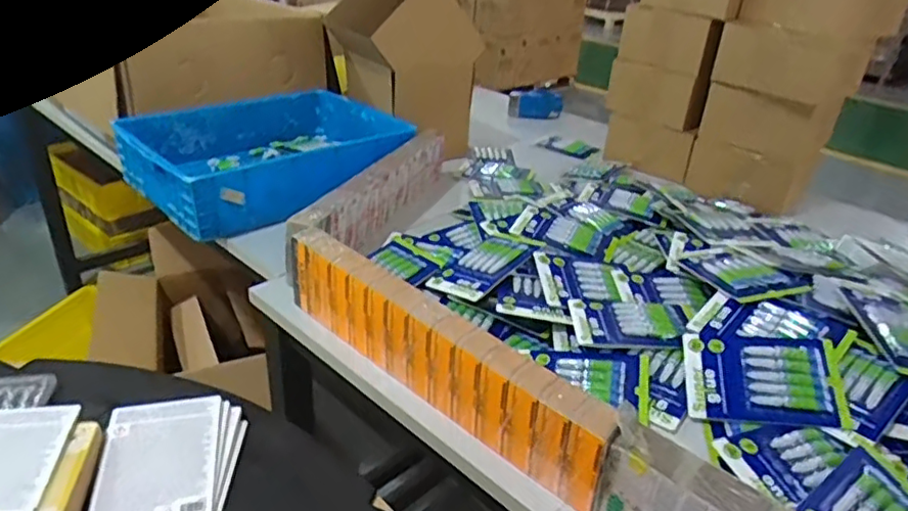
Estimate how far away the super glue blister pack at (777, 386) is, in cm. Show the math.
Edge pixels: (685, 375), (842, 381)
Physical span ≈ 18.7 cm
Span in the image = √((842 − 685)² + (381 − 375)²) = 157 px
Focal length ≈ 630 px
Distance = focal length × physical span / span in the image = 630 × 18.7 / 157 = 75.0 cm
